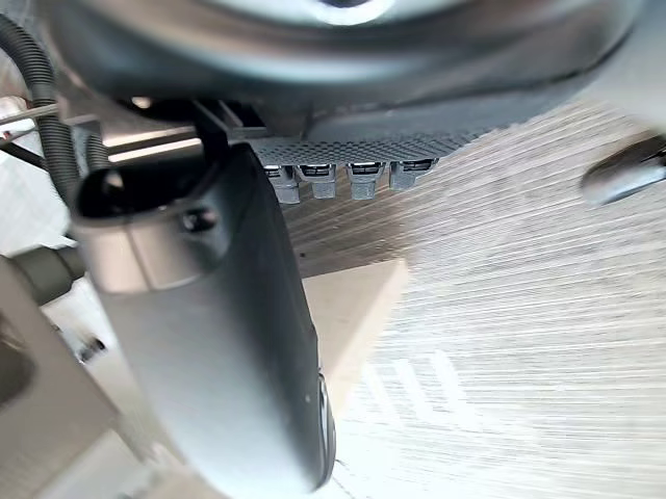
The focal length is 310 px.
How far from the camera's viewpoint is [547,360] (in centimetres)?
73.8

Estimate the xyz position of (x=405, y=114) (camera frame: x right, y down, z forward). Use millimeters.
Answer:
(13, -27, 61)

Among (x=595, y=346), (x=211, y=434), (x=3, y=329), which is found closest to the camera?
(x=211, y=434)

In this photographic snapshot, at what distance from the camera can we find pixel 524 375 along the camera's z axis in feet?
2.570

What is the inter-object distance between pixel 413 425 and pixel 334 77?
1211mm

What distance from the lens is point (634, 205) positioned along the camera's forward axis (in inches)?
21.13

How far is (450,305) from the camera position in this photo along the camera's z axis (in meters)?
0.786

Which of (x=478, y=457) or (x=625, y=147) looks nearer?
(x=625, y=147)

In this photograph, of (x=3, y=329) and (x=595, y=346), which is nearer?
(x=3, y=329)

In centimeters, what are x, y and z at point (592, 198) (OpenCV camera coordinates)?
(45.0, -9.6, 55.7)

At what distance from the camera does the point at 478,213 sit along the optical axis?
65.6cm

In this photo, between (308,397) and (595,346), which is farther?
(595,346)

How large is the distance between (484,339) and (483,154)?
455mm

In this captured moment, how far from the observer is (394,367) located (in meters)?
0.980

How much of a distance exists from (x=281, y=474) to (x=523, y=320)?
786 millimetres

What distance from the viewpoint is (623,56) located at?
5.6 cm

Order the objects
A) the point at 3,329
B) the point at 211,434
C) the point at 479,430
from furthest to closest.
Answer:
the point at 479,430
the point at 3,329
the point at 211,434

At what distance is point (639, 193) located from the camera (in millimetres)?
527

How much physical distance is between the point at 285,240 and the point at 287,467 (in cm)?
5.3

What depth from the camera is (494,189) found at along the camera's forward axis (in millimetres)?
623

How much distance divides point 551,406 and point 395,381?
1.359 feet

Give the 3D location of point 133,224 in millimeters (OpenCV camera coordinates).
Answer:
(-27, -4, 42)

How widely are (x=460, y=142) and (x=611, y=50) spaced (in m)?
0.033
